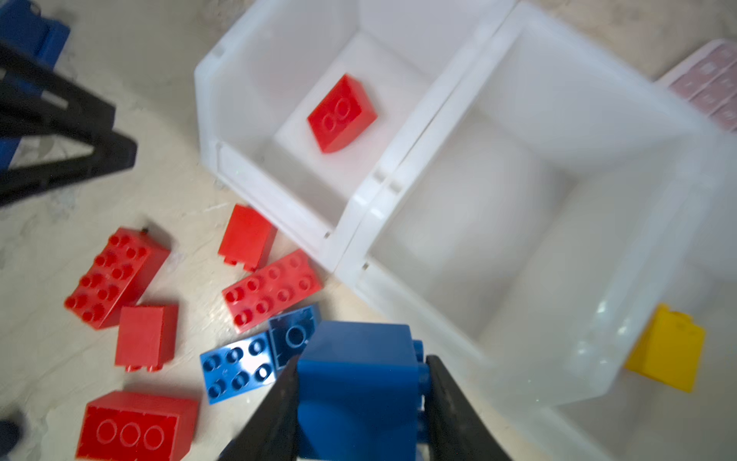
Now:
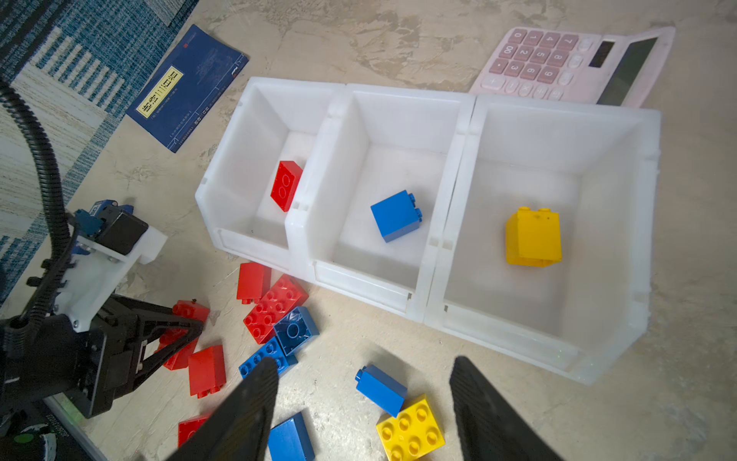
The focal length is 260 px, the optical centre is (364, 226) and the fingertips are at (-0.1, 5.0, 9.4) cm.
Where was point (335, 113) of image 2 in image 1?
[487, 44]
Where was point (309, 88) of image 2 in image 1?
out of view
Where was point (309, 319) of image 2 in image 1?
[318, 323]
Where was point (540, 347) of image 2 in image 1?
out of view
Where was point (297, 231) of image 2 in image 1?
[367, 218]
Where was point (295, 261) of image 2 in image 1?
[335, 248]
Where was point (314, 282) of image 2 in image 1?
[349, 286]
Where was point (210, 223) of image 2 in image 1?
[207, 126]
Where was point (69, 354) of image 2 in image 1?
out of view
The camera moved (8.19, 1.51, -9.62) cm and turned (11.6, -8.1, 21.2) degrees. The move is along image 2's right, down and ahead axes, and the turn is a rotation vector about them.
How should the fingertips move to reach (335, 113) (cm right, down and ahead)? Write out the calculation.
Same point in image 1: (487, 44)
Lens distortion: small
With the camera's turn undone = (487, 44) rotated by (-11.6, 8.1, -21.2) degrees = (453, 71)
Parallax in x = 453 − 335 = 118 px
Pixels from centre = 453 − 364 = 89 px
Depth = (focal length × move right − pixels from centre × move ahead) / parallax = (260 × 8.19 − 89 × (-9.62)) / 118 = (2129.4 − (-856.18)) / 118 = 2985.58 / 118 = 25.3 cm
Right of the camera ≈ -2.8 cm
Down from the camera ≈ -10.4 cm
From the fingertips = (right, down, depth) − fingertips = (-2.8, -10.4, 25.3) − (-0.1, 5.0, 9.4) = (-2.7, -15.4, 15.9) cm
Between the fingers? no
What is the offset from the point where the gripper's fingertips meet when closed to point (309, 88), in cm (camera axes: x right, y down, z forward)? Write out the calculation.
Same point in image 1: out of view, so can't triangulate
Depth ≈ 26.7 cm
Right of the camera ≈ -5.7 cm
Down from the camera ≈ -13.3 cm
From the fingertips = (right, down, depth) − fingertips = (-5.7, -13.3, 26.7) − (-0.1, 5.0, 9.4) = (-5.6, -18.3, 17.3) cm
Between the fingers? no
